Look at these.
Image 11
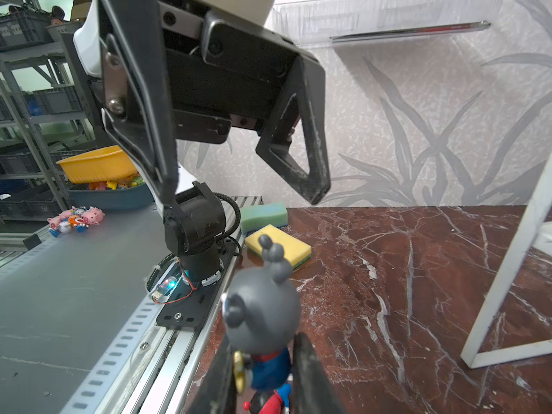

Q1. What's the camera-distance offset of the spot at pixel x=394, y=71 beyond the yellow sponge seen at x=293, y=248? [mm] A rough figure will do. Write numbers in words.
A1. ninety-six millimetres

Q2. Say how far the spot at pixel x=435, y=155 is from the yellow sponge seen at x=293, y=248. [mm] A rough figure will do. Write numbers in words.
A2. four hundred twenty-eight millimetres

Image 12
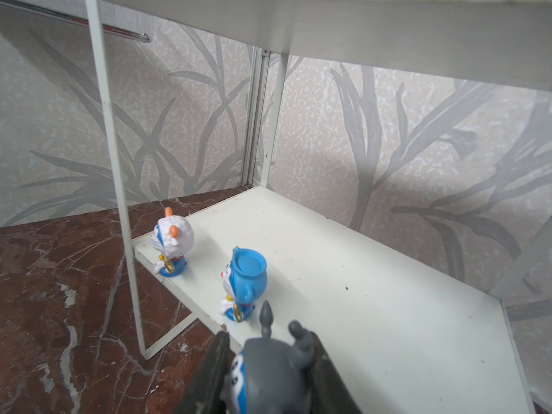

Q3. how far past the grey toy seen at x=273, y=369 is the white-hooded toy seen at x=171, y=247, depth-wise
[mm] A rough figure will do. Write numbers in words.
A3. eighty-three millimetres

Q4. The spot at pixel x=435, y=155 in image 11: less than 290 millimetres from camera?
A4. no

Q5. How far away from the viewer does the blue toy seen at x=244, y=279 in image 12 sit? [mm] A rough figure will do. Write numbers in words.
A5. one hundred thirty-eight millimetres

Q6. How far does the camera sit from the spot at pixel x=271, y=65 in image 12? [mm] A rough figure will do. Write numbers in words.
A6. six hundred thirty-four millimetres

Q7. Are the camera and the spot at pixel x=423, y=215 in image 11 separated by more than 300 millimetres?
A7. yes

